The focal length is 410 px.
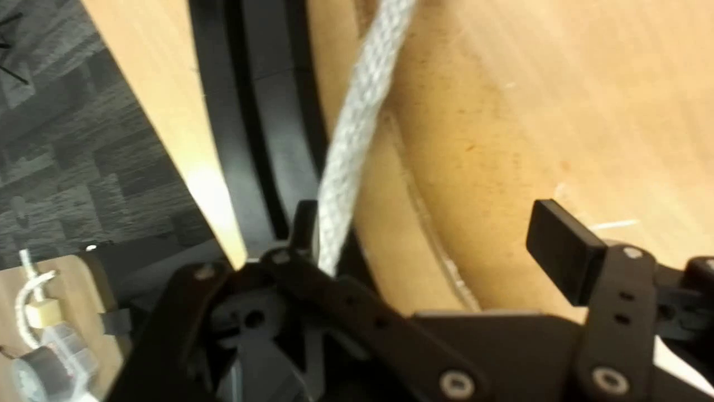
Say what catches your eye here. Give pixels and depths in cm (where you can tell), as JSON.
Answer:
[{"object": "rope", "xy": [357, 118]}, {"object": "cardboard", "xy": [393, 229], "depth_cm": 21.1}]

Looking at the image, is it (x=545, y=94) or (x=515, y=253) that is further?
(x=515, y=253)

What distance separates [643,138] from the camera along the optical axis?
7.74 inches

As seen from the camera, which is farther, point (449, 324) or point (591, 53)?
point (591, 53)

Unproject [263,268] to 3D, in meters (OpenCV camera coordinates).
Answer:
(-0.025, 0.017, 0.108)

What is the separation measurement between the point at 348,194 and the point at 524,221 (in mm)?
106

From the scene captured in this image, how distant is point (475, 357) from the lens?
8.1 cm

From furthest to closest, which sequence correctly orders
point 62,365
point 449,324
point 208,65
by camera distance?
point 62,365, point 208,65, point 449,324

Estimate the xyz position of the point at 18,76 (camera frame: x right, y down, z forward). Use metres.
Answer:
(-1.818, -0.675, 2.191)

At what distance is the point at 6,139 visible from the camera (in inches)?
96.00

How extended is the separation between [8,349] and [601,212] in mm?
1475

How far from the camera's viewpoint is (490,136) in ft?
0.75

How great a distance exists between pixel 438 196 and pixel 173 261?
97.5 centimetres

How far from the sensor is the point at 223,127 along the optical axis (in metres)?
0.22

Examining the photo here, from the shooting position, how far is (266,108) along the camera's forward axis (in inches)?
8.23

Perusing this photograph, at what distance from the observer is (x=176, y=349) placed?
0.08 meters

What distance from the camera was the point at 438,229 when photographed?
0.841 feet

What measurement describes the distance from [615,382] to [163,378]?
78 millimetres
